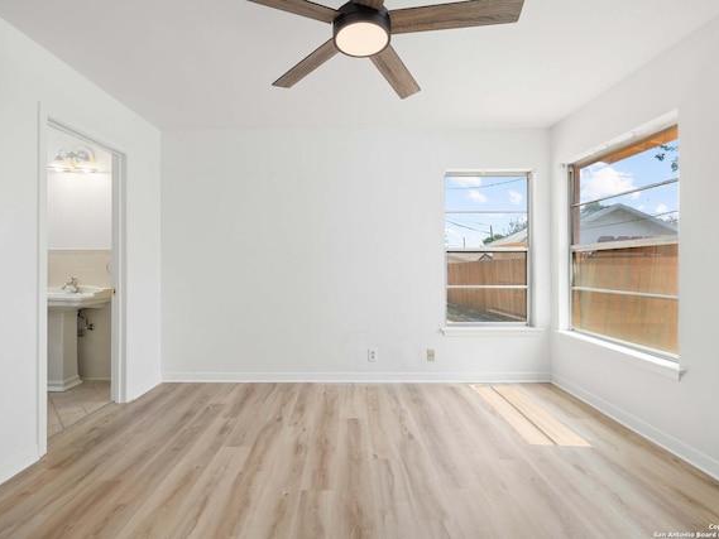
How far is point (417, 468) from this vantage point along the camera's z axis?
216cm

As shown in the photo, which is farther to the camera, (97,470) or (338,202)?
(338,202)

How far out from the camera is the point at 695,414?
222 cm

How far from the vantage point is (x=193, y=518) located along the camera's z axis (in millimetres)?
1734

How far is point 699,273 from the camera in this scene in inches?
86.6

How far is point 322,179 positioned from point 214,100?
1189 millimetres

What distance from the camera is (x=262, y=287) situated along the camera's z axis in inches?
148

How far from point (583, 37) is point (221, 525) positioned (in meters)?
3.26

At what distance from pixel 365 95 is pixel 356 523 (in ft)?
9.41

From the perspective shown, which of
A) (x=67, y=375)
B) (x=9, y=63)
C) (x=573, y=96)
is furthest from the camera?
(x=67, y=375)

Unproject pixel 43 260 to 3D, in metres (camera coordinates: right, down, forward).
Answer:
(-1.99, -0.05, 2.31)

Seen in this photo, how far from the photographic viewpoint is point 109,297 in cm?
355

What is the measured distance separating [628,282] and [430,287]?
1.63 meters

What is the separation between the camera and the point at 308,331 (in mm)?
3764

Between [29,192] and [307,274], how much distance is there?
7.16 feet

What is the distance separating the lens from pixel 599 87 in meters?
2.86

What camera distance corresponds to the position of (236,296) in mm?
3756

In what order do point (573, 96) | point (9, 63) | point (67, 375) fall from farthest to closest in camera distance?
point (67, 375), point (573, 96), point (9, 63)

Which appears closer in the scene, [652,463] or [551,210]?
[652,463]

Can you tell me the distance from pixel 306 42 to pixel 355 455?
101 inches

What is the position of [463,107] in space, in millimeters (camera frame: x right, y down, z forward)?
(896, -1401, 3215)

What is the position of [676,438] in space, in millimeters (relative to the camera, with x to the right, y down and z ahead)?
(1993, 1066, 2340)
